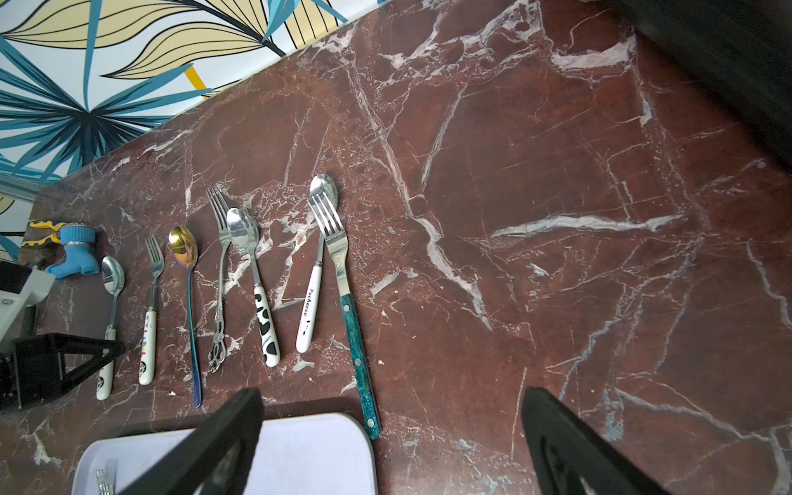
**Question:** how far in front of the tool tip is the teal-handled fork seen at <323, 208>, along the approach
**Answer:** The teal-handled fork seen at <323, 208> is 21.8 cm ahead.

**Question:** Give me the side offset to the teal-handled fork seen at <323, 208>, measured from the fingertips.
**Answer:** 7.3 cm to the left to line up with the teal-handled fork seen at <323, 208>.

